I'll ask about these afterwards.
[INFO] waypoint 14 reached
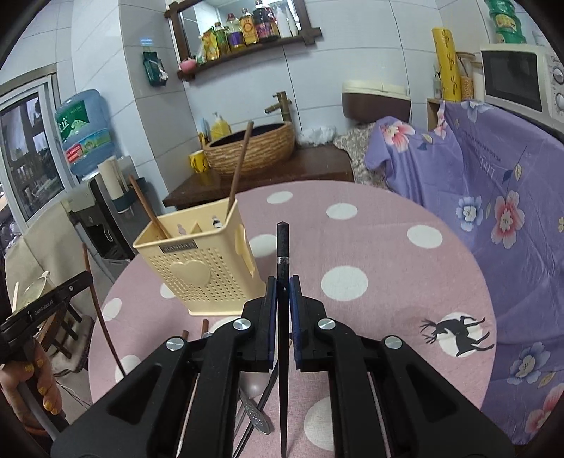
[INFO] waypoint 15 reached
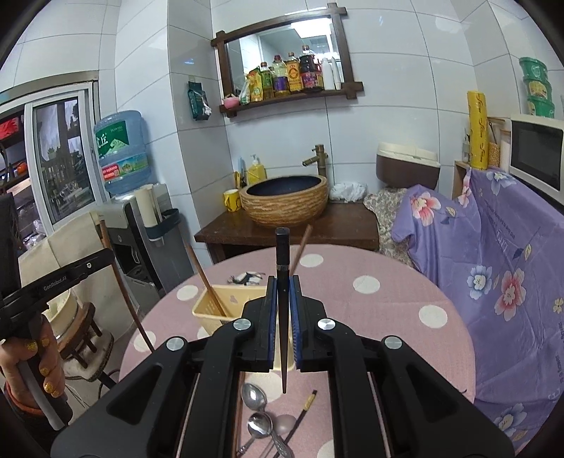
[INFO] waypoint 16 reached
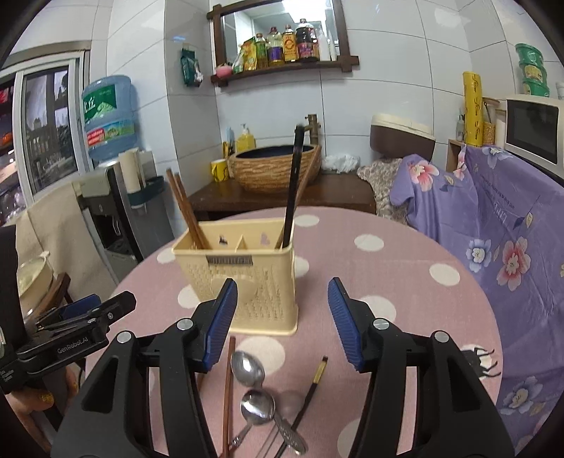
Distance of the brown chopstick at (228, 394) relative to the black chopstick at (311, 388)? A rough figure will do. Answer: That's roughly 0.10 metres.
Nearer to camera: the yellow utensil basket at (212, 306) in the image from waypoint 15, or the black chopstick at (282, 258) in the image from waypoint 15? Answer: I'd say the black chopstick.
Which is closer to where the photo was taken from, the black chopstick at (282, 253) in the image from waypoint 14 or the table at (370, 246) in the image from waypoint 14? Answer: The black chopstick sits closer.
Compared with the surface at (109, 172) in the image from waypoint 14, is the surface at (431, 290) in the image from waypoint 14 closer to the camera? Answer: yes
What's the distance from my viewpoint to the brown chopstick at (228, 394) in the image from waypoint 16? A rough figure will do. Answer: Approximately 0.20 metres.
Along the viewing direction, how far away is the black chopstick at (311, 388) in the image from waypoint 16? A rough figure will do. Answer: Maybe 0.20 metres.
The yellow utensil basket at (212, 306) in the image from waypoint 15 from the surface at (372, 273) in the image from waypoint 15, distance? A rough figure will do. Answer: They're about 0.41 metres apart.
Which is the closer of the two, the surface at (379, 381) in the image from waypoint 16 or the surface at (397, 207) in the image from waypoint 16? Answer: The surface at (379, 381) in the image from waypoint 16 is nearer.
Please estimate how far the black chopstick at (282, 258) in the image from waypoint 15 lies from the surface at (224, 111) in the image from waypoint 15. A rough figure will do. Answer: About 1.21 metres apart.
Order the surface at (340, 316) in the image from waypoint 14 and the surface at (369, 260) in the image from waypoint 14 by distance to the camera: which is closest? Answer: Looks like the surface at (340, 316) in the image from waypoint 14.
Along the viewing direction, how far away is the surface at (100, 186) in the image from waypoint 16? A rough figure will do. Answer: About 0.64 metres.
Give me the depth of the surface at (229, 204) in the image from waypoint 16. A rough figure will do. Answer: The surface at (229, 204) in the image from waypoint 16 sits about 0.80 metres away.
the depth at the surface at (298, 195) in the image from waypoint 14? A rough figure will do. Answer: Estimated at 0.58 metres.
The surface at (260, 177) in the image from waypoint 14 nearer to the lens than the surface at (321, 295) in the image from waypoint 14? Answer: no
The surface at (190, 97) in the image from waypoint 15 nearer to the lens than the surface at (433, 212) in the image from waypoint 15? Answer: no
